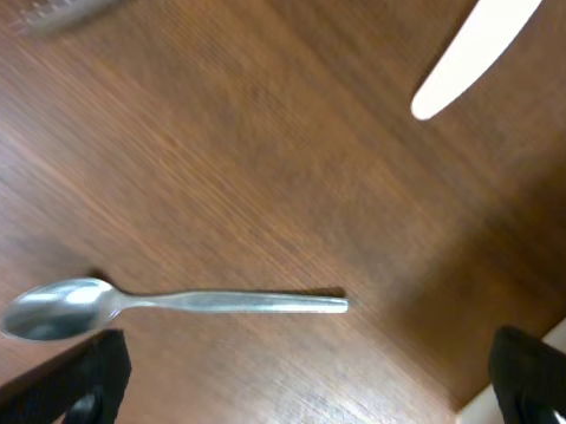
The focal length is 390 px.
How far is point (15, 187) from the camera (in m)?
0.155
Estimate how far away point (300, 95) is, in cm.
15.6
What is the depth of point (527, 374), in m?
0.080
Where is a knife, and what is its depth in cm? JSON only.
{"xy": [498, 17], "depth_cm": 15.4}
